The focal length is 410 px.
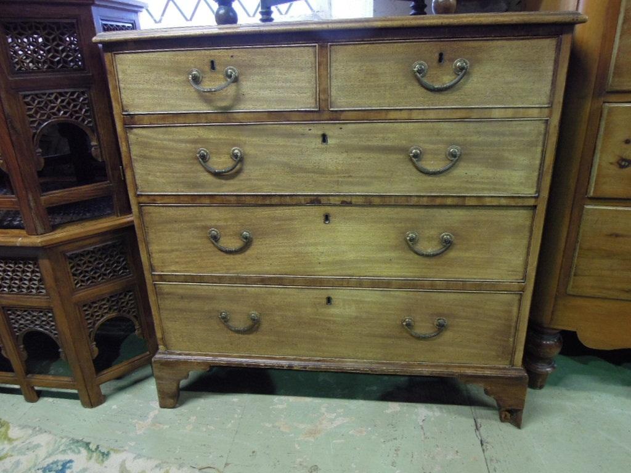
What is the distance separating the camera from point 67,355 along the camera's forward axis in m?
1.24

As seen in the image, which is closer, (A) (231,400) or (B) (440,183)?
(B) (440,183)

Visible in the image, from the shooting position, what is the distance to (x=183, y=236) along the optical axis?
110cm

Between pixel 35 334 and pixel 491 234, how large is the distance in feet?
5.48

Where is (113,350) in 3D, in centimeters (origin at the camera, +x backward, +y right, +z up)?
(-153, -75, -42)

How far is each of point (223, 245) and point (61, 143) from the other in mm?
786

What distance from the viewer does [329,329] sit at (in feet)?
3.78

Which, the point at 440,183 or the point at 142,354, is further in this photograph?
the point at 142,354

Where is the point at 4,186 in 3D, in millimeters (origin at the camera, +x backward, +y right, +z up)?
(-1223, -917, 148)

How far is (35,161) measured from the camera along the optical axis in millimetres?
1080

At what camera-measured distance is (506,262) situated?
1.02 meters

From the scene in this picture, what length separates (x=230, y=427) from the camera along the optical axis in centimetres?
121

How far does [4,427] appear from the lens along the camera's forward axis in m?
1.21

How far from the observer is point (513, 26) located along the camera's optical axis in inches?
33.7

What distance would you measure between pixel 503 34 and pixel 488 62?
0.06 m

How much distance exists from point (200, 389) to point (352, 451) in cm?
54

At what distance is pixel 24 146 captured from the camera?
106 cm

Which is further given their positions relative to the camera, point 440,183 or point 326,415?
point 326,415

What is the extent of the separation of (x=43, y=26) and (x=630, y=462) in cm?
187

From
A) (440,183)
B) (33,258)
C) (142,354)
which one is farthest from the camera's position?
(142,354)

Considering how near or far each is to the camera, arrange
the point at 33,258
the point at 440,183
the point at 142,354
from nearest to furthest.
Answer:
the point at 440,183 → the point at 33,258 → the point at 142,354

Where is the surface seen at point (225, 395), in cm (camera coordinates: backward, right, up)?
(-133, -29, -51)

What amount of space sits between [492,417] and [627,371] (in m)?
0.57
